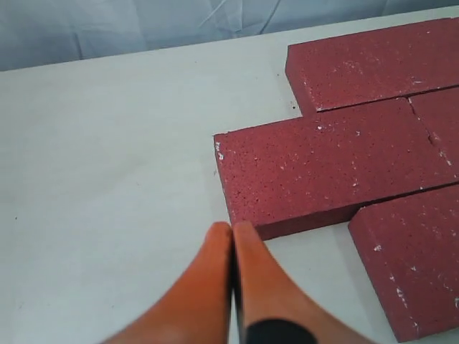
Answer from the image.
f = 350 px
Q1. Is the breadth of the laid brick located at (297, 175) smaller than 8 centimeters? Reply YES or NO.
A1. NO

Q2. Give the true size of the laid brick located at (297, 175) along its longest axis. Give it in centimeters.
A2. 23.5 centimeters

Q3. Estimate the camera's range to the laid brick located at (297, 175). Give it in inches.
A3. 14.9 inches

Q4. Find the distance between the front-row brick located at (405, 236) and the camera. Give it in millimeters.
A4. 338 millimeters

